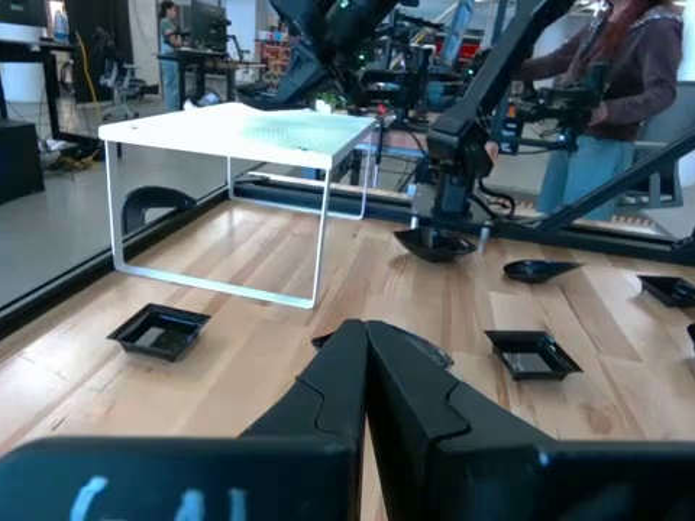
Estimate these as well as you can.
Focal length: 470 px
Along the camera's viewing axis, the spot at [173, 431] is 0.30m out.
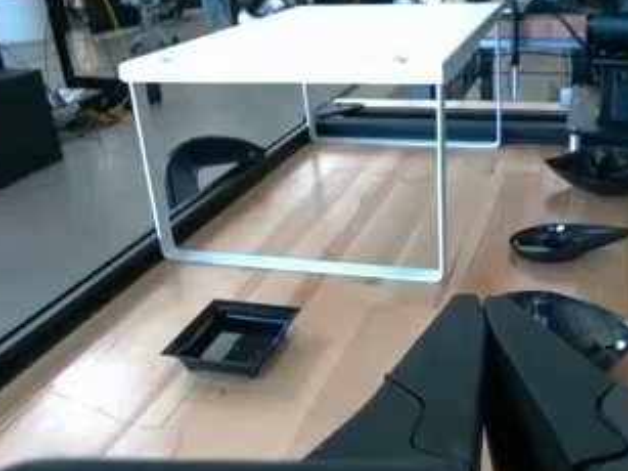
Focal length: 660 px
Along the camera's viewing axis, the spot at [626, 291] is 0.42m out.
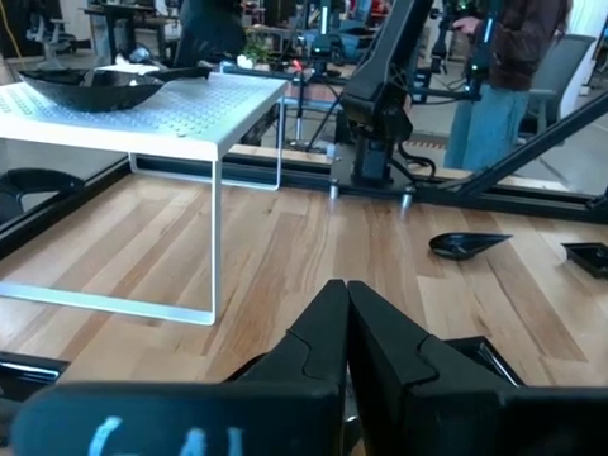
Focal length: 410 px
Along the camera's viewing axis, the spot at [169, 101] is 0.38m out.
